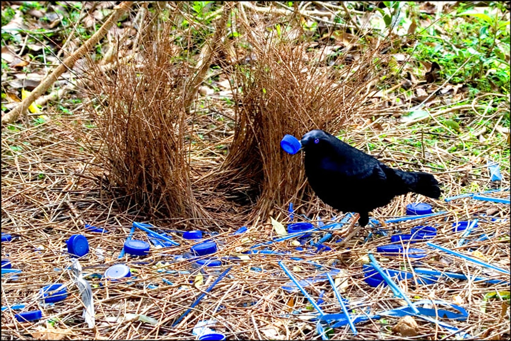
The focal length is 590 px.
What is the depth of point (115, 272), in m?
3.064
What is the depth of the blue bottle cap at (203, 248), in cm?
334.8
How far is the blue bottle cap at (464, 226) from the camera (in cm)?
354.7
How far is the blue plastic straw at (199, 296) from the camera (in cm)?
285.7
